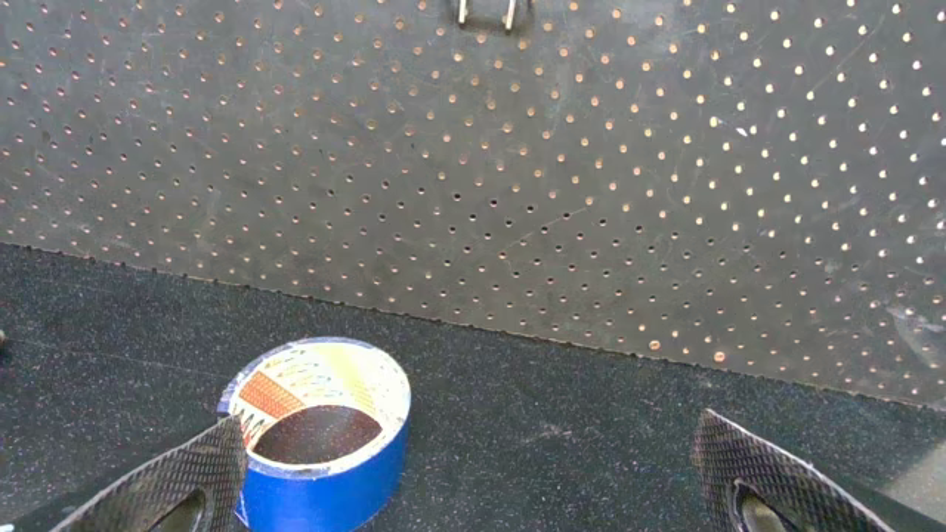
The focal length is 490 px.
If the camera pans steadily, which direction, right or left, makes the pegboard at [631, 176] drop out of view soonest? Left
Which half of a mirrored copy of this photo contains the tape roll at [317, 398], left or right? Right
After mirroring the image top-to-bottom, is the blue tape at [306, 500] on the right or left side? Left
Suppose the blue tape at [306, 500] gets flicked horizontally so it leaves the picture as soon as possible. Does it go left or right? Left
